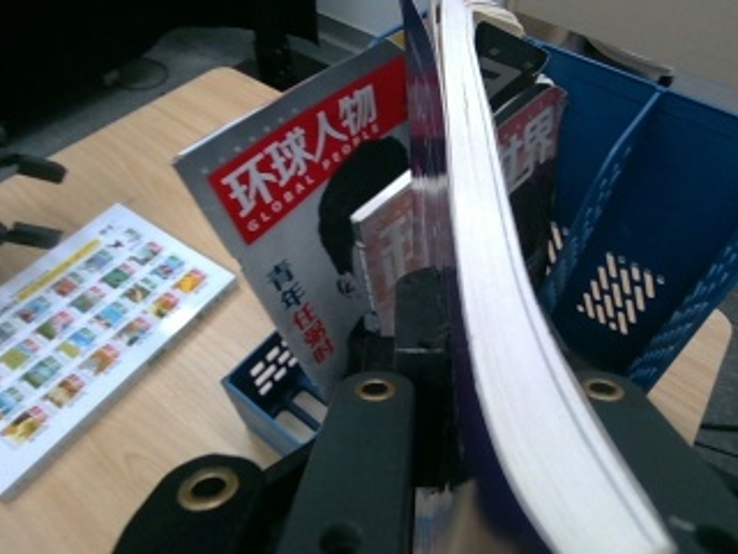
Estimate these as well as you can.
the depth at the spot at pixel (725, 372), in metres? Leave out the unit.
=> 1.092
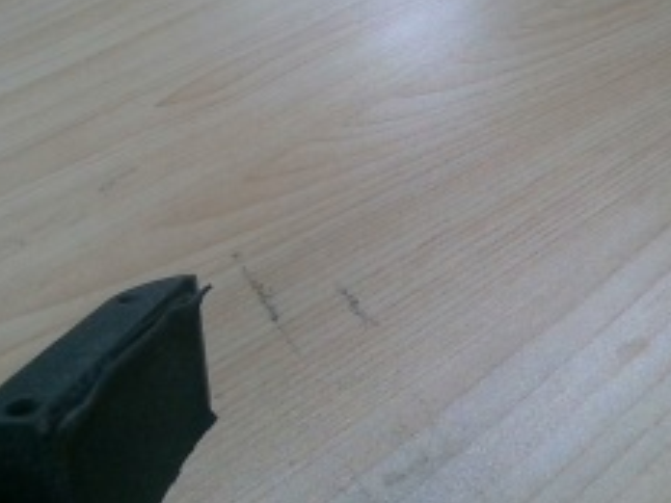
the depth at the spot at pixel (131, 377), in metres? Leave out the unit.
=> 0.076
